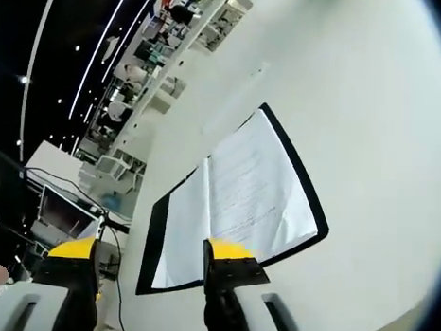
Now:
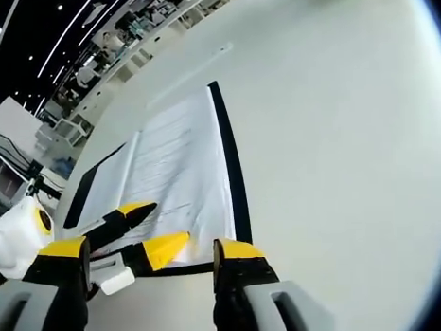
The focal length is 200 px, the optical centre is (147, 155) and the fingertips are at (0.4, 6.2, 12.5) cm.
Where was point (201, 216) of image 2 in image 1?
[286, 215]
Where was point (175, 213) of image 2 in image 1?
[266, 218]
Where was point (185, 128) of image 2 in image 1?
[254, 149]
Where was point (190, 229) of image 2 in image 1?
[283, 226]
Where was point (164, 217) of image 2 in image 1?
[258, 223]
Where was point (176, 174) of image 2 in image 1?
[257, 188]
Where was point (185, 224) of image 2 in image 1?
[278, 223]
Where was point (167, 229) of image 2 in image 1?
[262, 230]
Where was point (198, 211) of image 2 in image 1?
[283, 212]
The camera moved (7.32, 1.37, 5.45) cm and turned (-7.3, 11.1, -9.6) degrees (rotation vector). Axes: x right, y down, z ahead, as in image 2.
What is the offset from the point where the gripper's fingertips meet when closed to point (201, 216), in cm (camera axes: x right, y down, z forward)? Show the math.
Same point in image 1: (286, 215)
Lens distortion: too large to triangulate
Estimated depth ≈ 18.7 cm
Right of the camera ≈ 5.3 cm
Down from the camera ≈ 6.1 cm
Offset = (right, down, depth) − fingertips = (5.3, 6.1, 18.7) − (0.4, 6.2, 12.5) = (4.9, -0.1, 6.2) cm
Between the fingers? no
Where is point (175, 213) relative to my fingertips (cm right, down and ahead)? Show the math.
Same point in image 1: (266, 218)
Lens distortion: too large to triangulate
Estimated depth ≈ 21.8 cm
Right of the camera ≈ 3.2 cm
Down from the camera ≈ 6.6 cm
Offset = (right, down, depth) − fingertips = (3.2, 6.6, 21.8) − (0.4, 6.2, 12.5) = (2.8, 0.4, 9.3) cm
Between the fingers? no
